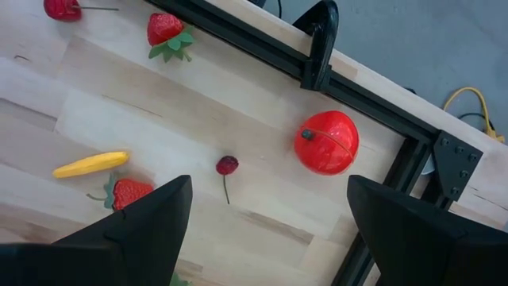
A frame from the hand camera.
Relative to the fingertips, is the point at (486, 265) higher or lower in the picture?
lower
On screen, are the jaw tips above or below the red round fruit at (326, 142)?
below
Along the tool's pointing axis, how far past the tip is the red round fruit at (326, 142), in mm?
111 millimeters
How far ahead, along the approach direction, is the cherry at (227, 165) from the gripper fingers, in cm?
12.3 centimeters
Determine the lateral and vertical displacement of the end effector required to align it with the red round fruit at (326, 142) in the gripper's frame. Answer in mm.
right 53 millimeters / down 22 millimeters
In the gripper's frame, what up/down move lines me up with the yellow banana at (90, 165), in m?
down 0.046 meters
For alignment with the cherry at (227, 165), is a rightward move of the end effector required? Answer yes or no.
no
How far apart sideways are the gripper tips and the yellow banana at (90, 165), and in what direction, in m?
left 0.156 meters
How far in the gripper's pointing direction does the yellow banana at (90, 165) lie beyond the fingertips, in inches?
4.5 inches
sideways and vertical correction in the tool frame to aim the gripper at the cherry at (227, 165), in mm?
left 34 millimeters / down 50 millimeters
